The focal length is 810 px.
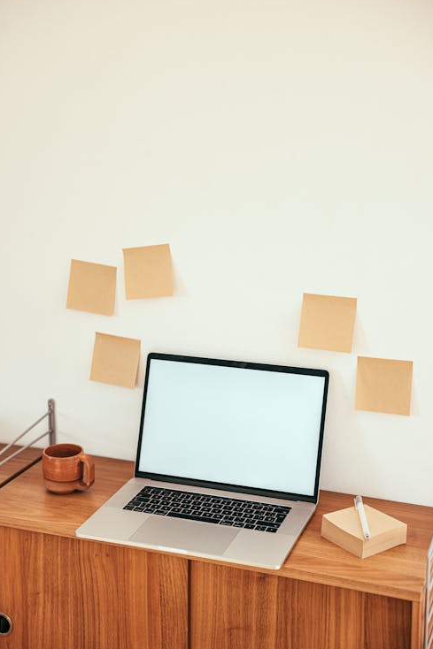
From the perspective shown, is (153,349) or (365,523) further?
(153,349)

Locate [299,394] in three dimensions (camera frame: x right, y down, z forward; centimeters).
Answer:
(18, 15, 172)

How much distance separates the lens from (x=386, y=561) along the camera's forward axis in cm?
148

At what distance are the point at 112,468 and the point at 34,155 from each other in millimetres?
744

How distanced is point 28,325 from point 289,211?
0.70m

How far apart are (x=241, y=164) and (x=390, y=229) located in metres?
0.34

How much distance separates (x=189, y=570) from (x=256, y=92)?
968 mm

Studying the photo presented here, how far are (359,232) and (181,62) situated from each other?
0.52 meters

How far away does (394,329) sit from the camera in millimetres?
1685

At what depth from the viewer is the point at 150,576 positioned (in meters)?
1.56

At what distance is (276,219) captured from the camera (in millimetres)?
1722

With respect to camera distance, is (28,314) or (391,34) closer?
(391,34)

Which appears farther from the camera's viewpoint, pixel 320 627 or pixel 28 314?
pixel 28 314

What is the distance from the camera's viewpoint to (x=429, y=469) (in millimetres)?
1712

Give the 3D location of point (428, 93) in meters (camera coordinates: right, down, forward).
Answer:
(0.41, -0.45, 1.58)

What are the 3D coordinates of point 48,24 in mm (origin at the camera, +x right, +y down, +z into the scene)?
(-373, -667, 1803)

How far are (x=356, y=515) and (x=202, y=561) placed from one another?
12.1 inches

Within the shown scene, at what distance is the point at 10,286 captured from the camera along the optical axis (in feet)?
6.40

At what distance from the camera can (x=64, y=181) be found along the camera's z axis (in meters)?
1.86

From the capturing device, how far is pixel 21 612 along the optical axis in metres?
1.67

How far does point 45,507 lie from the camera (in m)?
1.68
